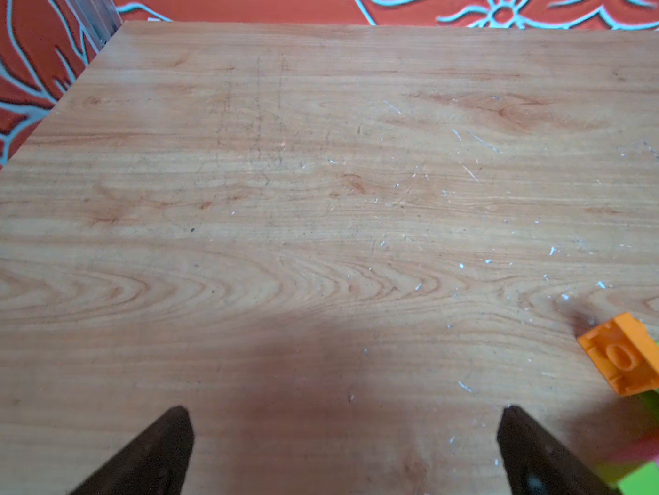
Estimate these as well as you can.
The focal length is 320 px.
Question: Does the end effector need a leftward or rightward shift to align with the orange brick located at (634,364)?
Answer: Right

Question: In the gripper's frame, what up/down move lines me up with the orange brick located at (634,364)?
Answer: Down by 3.2 cm

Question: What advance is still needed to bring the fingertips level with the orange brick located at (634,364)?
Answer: About 5.1 cm

